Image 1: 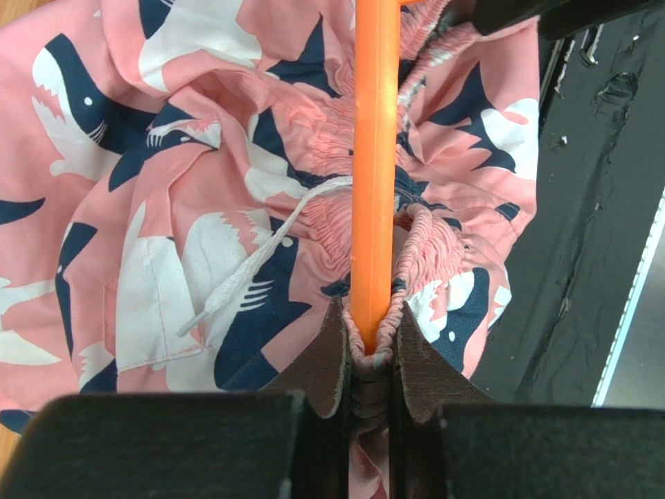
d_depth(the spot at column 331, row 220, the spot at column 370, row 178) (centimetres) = 7
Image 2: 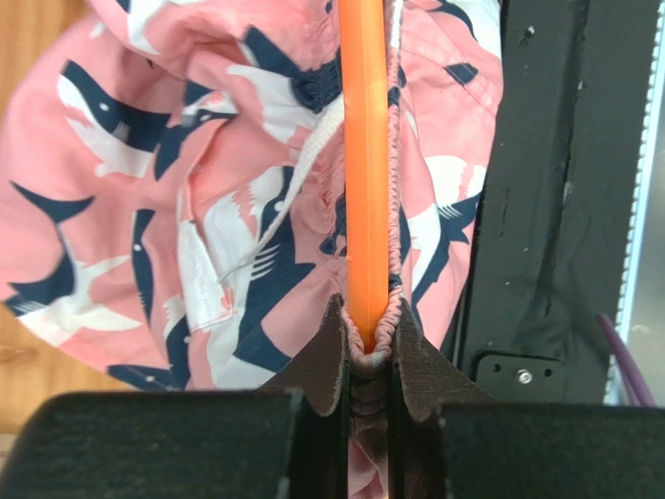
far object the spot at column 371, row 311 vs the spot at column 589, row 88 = spot at column 589, row 88
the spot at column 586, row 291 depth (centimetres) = 32
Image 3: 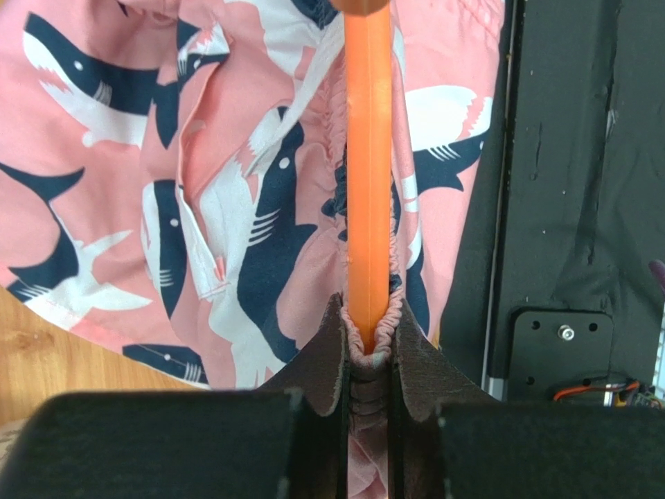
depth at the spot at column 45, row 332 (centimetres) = 33
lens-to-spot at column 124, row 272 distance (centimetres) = 31
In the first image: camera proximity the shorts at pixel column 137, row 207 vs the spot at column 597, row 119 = shorts at pixel column 137, row 207
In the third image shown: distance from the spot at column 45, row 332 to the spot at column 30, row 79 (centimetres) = 17
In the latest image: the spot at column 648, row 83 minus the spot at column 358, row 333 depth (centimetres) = 15
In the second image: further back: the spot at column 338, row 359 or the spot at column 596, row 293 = spot at column 596, row 293
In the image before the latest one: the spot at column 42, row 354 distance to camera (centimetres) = 34
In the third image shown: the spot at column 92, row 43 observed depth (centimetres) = 26
